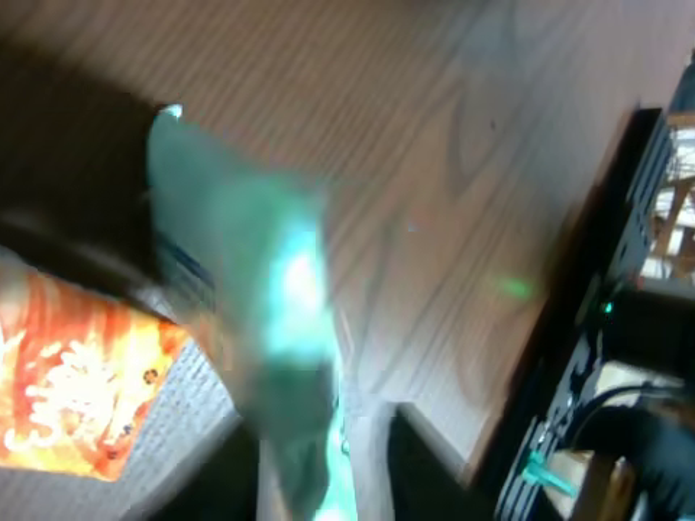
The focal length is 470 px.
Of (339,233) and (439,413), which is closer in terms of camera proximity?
(339,233)

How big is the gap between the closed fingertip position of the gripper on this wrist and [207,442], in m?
0.117

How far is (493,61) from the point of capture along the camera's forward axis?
0.941ft

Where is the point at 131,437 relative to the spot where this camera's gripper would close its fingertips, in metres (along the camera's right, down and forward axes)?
(-0.059, 0.020, 0.043)

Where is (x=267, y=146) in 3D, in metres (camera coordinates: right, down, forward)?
(-0.033, -0.046, 0.189)

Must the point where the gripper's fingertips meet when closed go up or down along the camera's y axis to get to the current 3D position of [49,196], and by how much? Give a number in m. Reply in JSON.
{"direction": "up", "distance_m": 0.054}

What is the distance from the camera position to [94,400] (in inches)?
5.07

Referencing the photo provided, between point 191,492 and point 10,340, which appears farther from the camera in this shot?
point 10,340

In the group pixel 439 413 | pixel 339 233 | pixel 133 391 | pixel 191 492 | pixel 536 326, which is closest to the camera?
pixel 191 492

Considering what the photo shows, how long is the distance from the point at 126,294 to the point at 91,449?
0.052m

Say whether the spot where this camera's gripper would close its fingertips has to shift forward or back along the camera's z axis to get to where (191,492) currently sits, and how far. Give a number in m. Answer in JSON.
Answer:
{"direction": "back", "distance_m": 0.035}

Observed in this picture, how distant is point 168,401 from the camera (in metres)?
0.177

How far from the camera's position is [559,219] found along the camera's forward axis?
37.8 centimetres

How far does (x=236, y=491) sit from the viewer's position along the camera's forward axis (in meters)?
0.069

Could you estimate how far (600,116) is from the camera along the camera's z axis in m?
0.402

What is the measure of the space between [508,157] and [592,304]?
0.145 m

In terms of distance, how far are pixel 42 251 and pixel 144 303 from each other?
38 mm

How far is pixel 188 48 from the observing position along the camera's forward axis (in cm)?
16.1

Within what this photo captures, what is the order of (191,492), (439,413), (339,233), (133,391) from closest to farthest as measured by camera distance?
(191,492), (133,391), (339,233), (439,413)

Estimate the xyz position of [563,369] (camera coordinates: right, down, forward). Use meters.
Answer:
(0.160, 0.081, 0.359)

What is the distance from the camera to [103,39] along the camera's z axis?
0.467 feet

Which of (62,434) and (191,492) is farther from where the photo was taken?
(62,434)

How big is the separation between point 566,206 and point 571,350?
0.373 feet

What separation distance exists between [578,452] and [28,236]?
41.7cm

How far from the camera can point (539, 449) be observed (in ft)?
1.179

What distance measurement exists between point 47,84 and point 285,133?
0.288 ft

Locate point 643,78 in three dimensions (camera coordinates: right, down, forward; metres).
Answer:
(0.278, -0.172, 0.457)
